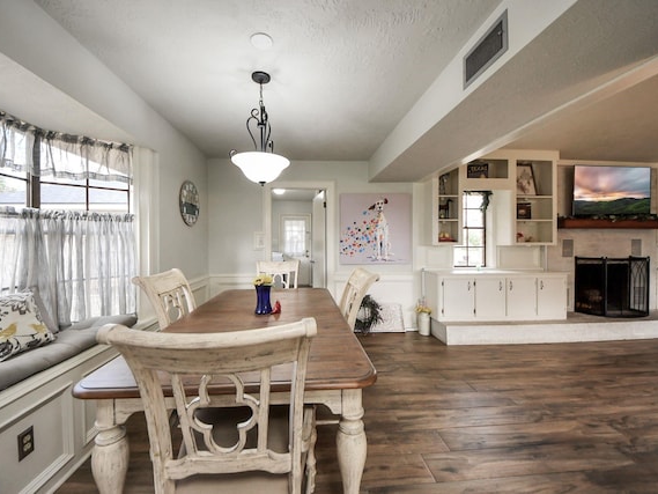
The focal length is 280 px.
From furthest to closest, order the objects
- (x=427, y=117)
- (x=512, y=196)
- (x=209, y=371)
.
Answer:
(x=512, y=196), (x=427, y=117), (x=209, y=371)

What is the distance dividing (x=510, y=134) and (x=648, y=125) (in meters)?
2.26

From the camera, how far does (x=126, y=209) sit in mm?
2365

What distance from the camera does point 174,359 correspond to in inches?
24.3

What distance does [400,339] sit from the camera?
3.63m

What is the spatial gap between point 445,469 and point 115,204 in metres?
3.01

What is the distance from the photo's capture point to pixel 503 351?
3239 millimetres

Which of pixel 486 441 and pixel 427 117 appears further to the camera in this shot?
pixel 427 117

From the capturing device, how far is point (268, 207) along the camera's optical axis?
389 cm

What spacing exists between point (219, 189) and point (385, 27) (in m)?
3.02

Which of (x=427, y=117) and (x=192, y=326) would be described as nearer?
(x=192, y=326)

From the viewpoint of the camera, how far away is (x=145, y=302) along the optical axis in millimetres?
2386

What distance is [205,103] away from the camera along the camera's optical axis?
2.26 m

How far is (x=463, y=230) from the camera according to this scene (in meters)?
4.11

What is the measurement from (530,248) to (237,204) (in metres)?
4.20

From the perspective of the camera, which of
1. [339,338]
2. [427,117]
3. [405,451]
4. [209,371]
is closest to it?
[209,371]

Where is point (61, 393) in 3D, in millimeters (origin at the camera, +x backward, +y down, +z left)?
(-1444, 776, 1415)

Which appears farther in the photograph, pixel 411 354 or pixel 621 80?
pixel 411 354

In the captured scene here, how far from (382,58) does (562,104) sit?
3.61 feet

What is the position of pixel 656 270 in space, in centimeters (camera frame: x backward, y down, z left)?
(-440, 34, -490)

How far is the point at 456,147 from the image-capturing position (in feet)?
8.20

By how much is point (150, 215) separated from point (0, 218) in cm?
89

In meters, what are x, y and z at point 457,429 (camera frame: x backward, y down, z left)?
(-1.87, 1.19, -0.83)
